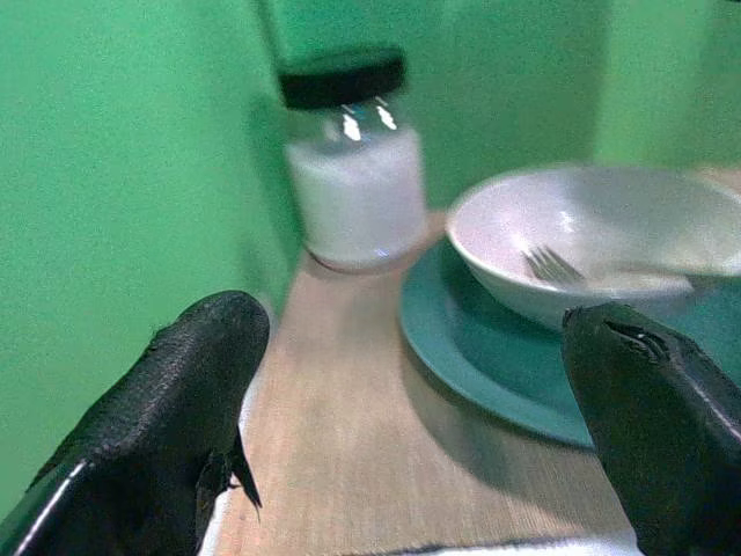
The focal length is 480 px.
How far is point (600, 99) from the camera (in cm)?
40.6
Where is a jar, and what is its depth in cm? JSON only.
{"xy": [353, 156], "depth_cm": 33.3}
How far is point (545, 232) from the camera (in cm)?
32.0
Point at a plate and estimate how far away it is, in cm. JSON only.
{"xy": [500, 359], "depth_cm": 26.9}
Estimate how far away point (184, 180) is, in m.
0.250
